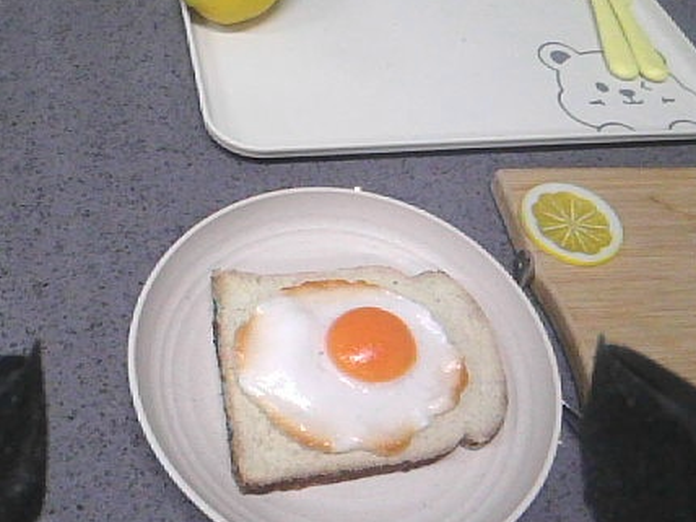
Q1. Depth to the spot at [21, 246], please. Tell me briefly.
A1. Depth: 39.8 cm.

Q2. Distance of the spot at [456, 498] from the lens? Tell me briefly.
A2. Roughly 35.7 cm.

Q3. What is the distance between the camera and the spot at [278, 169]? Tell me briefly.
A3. Around 46.6 cm.

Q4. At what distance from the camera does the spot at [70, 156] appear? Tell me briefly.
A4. Depth: 44.0 cm.

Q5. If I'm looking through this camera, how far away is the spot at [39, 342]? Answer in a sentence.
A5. It's 36.7 cm away.

